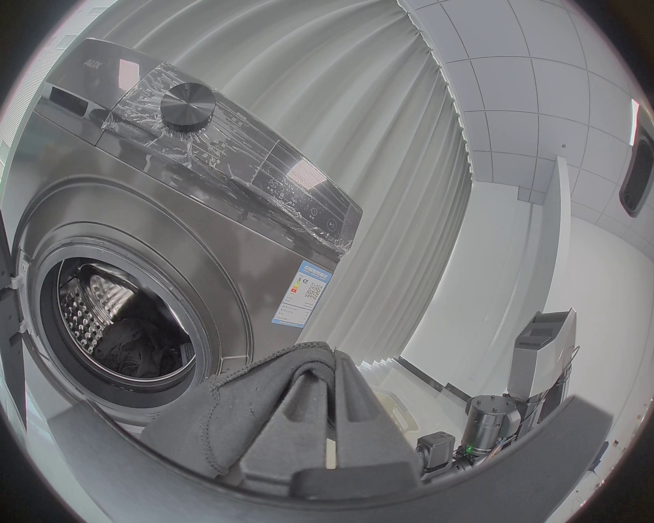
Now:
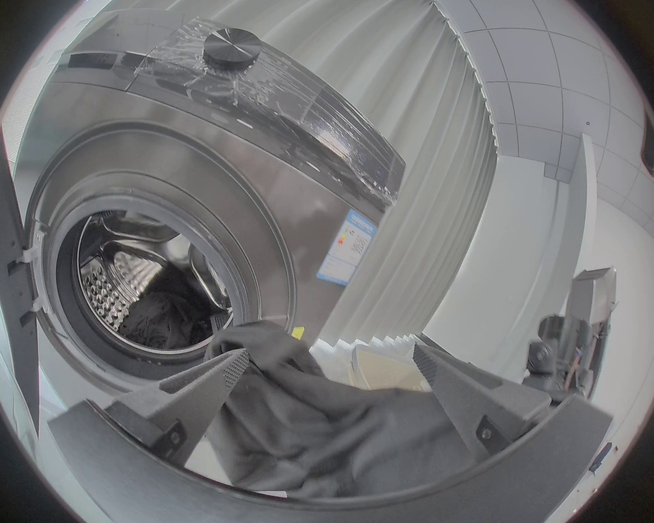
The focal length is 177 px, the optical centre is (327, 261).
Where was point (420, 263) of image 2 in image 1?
[394, 289]
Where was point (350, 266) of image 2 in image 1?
[305, 311]
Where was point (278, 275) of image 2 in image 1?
[235, 321]
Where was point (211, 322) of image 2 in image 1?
[181, 351]
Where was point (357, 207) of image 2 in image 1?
[310, 258]
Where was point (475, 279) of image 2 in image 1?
[451, 301]
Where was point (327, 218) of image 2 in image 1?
[280, 271]
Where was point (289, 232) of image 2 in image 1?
[243, 284]
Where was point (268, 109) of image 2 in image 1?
[219, 172]
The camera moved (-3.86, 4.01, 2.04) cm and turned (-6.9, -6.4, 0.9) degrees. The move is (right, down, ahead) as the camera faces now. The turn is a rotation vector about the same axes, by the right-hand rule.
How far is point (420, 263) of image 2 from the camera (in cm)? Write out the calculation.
Match in image 1: (394, 289)
Lens distortion: too large to triangulate
Estimated depth ≈ 127.3 cm
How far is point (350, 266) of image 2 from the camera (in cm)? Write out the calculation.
Match in image 1: (305, 311)
Lens distortion: small
With the camera's turn undone = (305, 311) rotated by (6.9, 6.4, -0.9) degrees = (326, 289)
Disparity in x = 326 − 350 = -24 px
Pixels from centre = 326 − 327 = -1 px
Depth = (focal length × move right − pixels from centre × move ahead) ÷ disparity = (177 × (-3.86) − (-1) × 2.04) ÷ (-24) = (-683.22 − (-2.04)) ÷ (-24) = -681.18 ÷ (-24) = 28.4 cm
